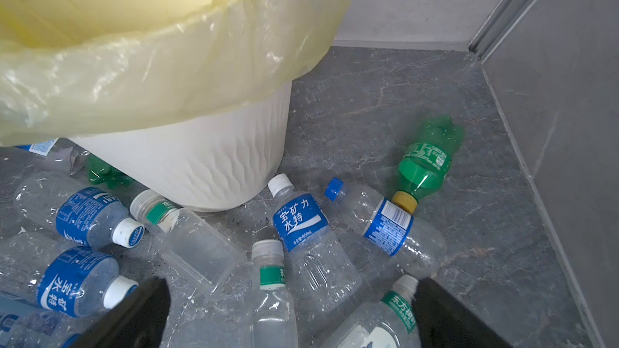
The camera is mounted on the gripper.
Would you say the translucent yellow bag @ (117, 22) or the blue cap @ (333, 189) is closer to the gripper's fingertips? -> the blue cap
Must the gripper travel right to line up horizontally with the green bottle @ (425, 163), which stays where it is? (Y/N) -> Y
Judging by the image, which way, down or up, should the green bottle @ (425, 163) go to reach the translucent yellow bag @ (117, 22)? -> up
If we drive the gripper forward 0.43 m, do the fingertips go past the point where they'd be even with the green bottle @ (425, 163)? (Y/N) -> Y
